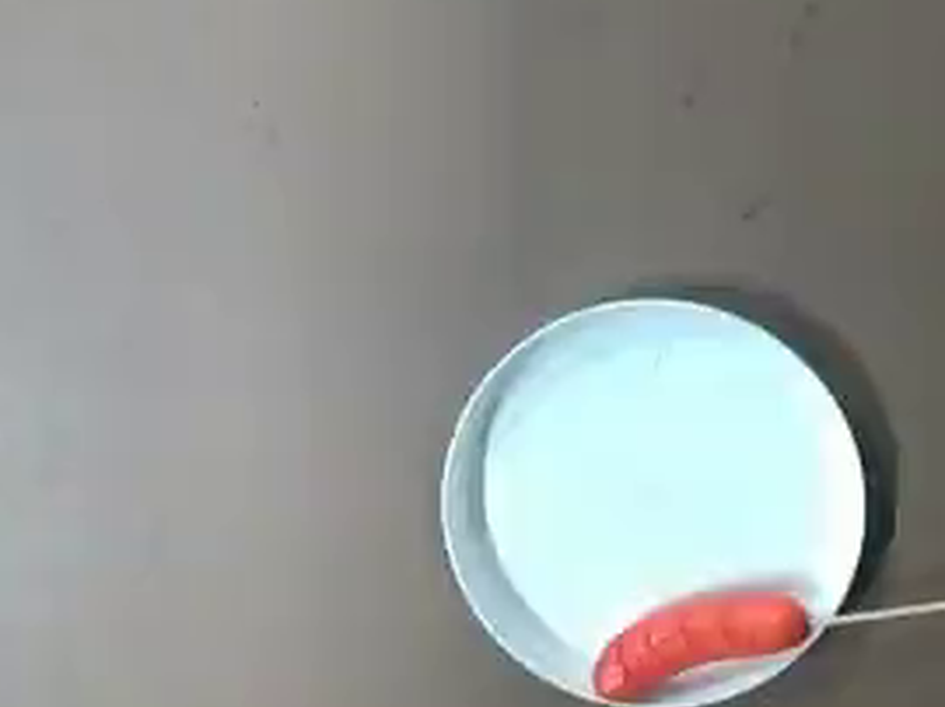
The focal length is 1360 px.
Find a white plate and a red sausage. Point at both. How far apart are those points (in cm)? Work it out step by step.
White plate: pixel (645, 456), depth ~ 60.2 cm
Red sausage: pixel (715, 624), depth ~ 58.8 cm
Offset in the image plane ~ 7.7 cm
Depth offset = 60.2 - 58.8 = 1.4 cm
Straight-line distance = sqrt(offset in the image plane**2 + depth offset**2) = sqrt(7.7**2 + 1.4**2) = 7.8 cm
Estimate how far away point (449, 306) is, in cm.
60.6
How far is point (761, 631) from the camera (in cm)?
58.5
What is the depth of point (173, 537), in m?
0.629
